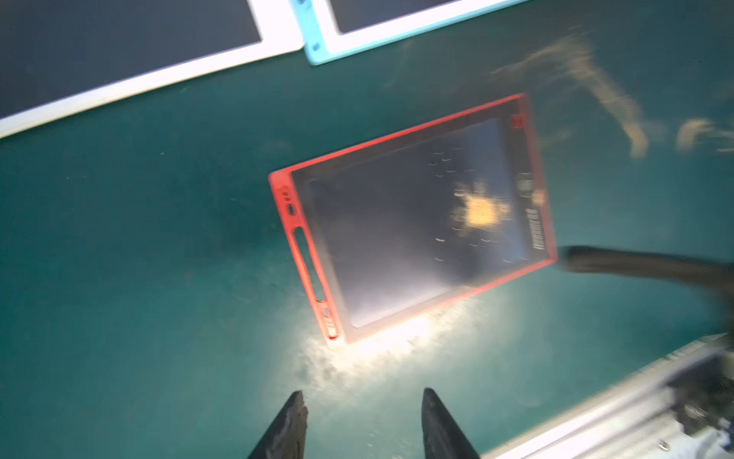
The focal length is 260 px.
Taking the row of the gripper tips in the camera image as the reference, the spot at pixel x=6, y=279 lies above it.
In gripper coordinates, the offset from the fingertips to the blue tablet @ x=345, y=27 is 1 centimeter left, 14 centimeters up and 18 centimeters forward.
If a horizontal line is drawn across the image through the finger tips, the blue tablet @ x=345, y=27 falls above it.
